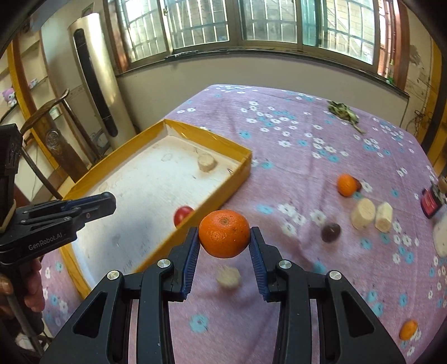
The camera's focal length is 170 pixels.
closer one (the tray located at [221, 145], the pale chunk located at [228, 276]):
The pale chunk.
point-to-point distance pixel [219, 91]–the dark plum-like fruit located at [330, 232]:
0.564 metres.
estimated depth of the red fruit located at [183, 215]:
0.208 metres.
depth to pixel [219, 91]:
0.549 metres.
the tray located at [221, 145] ↔ the red fruit located at [183, 215] distance:
0.145 metres.
the dark plum-like fruit located at [330, 232] z-depth:
0.177 metres.
Euclidean distance pixel [178, 195] to the pale chunk located at [228, 276]:
0.147 metres.
